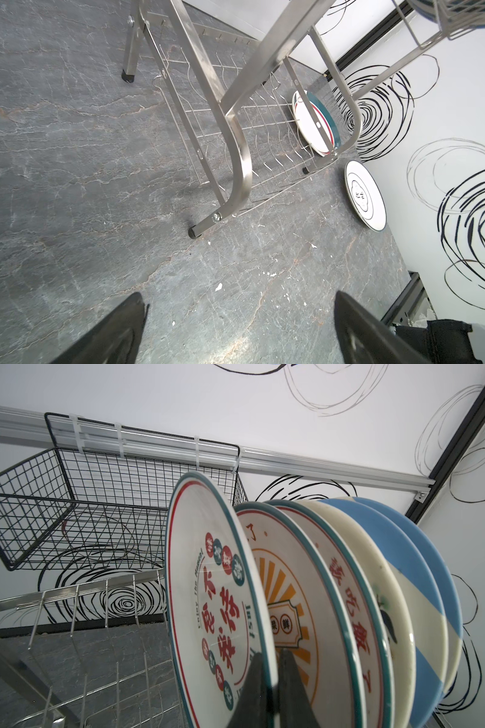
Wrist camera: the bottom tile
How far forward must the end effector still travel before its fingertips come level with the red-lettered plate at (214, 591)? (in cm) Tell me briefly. 6.6 cm or so.
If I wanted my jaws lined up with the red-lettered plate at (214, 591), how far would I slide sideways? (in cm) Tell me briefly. Maybe 4.3 cm to the left.
